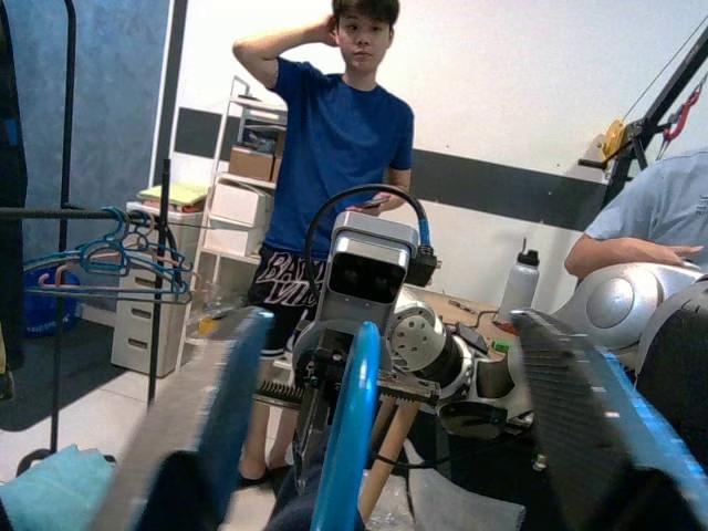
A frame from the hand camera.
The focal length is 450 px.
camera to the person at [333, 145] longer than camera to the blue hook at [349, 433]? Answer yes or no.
Yes.

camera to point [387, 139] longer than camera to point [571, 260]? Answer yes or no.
Yes.

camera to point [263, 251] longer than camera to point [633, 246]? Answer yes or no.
Yes.

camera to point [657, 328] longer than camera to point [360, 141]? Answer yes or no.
No.

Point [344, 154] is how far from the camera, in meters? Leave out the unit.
1.181

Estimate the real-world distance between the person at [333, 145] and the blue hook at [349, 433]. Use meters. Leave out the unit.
1.133

